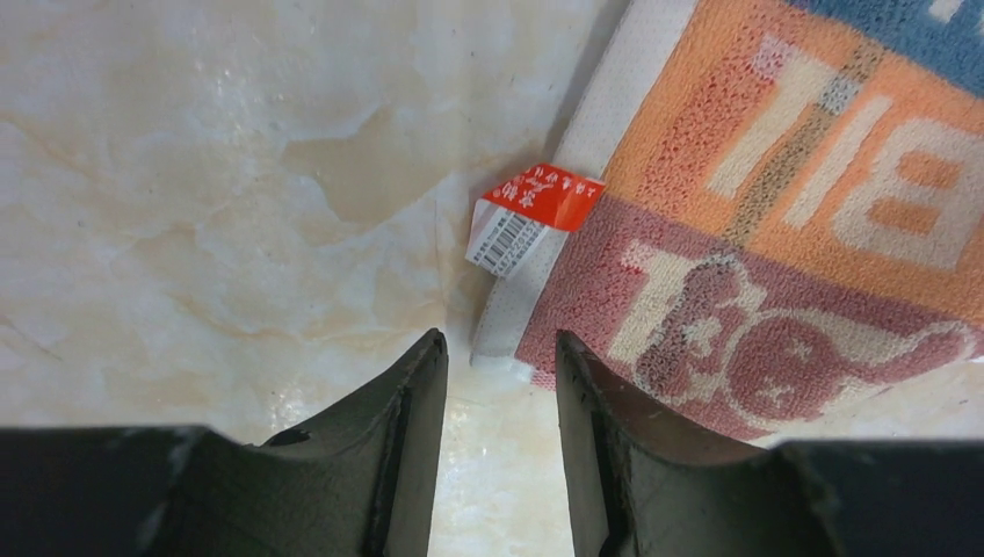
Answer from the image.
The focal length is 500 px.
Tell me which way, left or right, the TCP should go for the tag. Right.
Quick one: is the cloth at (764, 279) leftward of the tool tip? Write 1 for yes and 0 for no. 0
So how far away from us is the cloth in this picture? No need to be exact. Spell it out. Sixteen centimetres.
